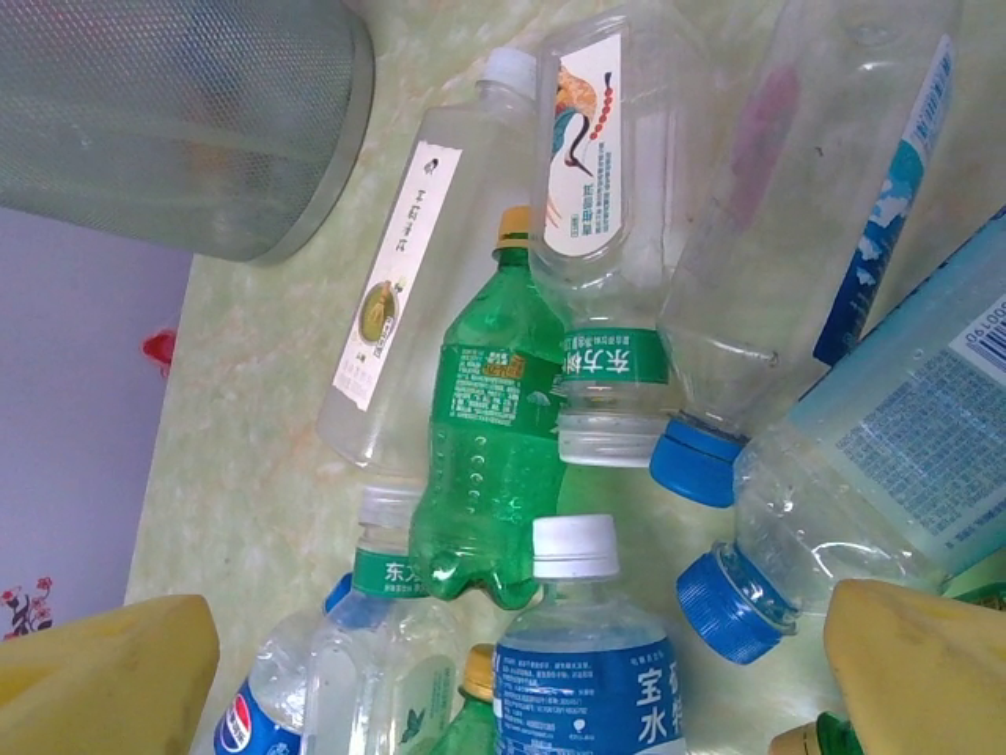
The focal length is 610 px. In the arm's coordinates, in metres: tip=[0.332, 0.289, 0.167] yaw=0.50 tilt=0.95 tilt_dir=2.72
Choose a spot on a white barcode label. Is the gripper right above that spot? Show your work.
White barcode label: at (980, 345)
Going straight down, the gripper lands at: (771, 579)
Gap right in the picture: about 0.059 m
Gap up in the picture: about 0.052 m
Picture right, in the arm's axes = (cos(yaw), sin(yaw)) = (cos(0.50), sin(0.50)) = (0.878, 0.479)
Picture up, in the arm's axes = (-sin(yaw), cos(yaw)) = (-0.479, 0.878)
Move = gap right * picture right + gap up * picture up = 0.059 * (0.878, 0.479) + 0.052 * (-0.479, 0.878) = (0.027, 0.074) m
New position = tip + move = (0.332, 0.289) + (0.027, 0.074) = (0.359, 0.363) m
Length of the move = sqrt(0.027^2 + 0.074^2) = 0.079 m
Lined up (within 0.02 m)? 0.079 >= 0.02, so no
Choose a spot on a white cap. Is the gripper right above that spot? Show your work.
White cap: at (574, 546)
Going straight down, the gripper lands at: (771, 579)
Gap right in the picture: about -0.064 m
Gap up in the picture: about 0.011 m
Picture right, in the arm's axes = (cos(yaw), sin(yaw)) = (cos(0.50), sin(0.50)) = (0.878, 0.479)
Picture up, in the arm's axes = (-sin(yaw), cos(yaw)) = (-0.479, 0.878)
Move = gap right * picture right + gap up * picture up = -0.064 * (0.878, 0.479) + 0.011 * (-0.479, 0.878) = (-0.061, -0.021) m
New position = tip + move = (0.332, 0.289) + (-0.061, -0.021) = (0.271, 0.268) m
Length of the move = sqrt((-0.061)^2 + (-0.021)^2) = 0.065 m
Lined up (within 0.02 m)? 0.065 >= 0.02, so no
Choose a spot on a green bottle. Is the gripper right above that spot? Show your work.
Green bottle: at (497, 471)
Going straight down, the gripper lands at: (771, 579)
Gap right in the picture: about -0.093 m
Gap up in the picture: about 0.039 m
Picture right, in the arm's axes = (cos(yaw), sin(yaw)) = (cos(0.50), sin(0.50)) = (0.878, 0.479)
Picture up, in the arm's axes = (-sin(yaw), cos(yaw)) = (-0.479, 0.878)
Move = gap right * picture right + gap up * picture up = -0.093 * (0.878, 0.479) + 0.039 * (-0.479, 0.878) = (-0.100, -0.010) m
New position = tip + move = (0.332, 0.289) + (-0.100, -0.010) = (0.232, 0.279) m
Length of the move = sqrt((-0.100)^2 + (-0.010)^2) = 0.100 m
Lined up (within 0.02 m)? 0.100 >= 0.02, so no
